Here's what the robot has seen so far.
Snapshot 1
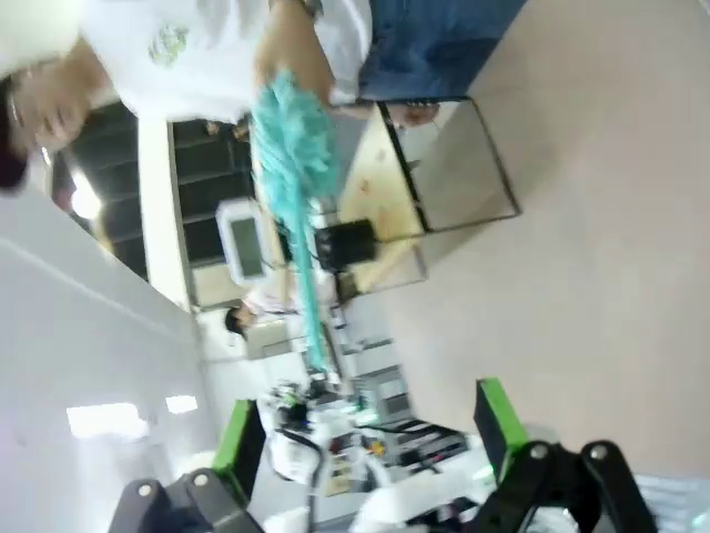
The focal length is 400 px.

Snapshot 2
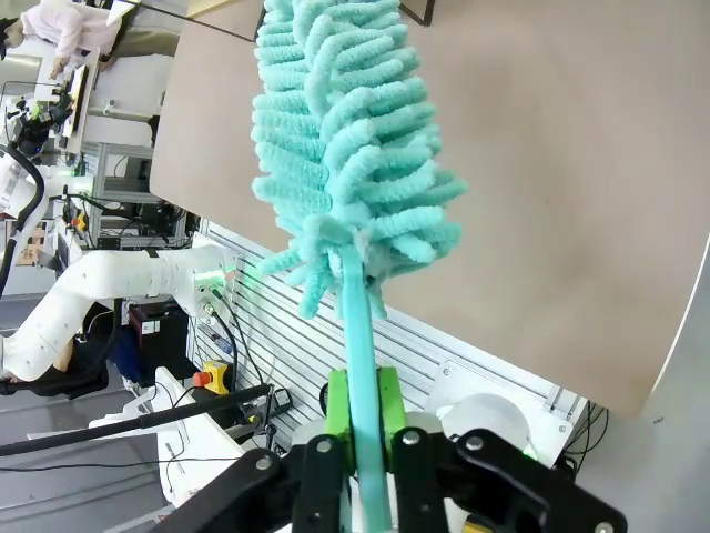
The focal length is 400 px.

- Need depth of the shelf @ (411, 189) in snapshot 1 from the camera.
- 0.51m
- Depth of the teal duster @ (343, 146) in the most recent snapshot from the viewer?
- 0.14m
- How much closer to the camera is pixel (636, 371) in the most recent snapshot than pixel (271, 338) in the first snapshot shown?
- 5.95m
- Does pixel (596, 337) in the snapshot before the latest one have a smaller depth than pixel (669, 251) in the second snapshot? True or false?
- false
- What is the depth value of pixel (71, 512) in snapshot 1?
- 1.47m
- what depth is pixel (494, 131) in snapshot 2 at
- 0.42m
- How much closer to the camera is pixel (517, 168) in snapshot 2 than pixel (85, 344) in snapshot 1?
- 1.92m
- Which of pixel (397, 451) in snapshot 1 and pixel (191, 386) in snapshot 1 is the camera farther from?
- pixel (191, 386) in snapshot 1
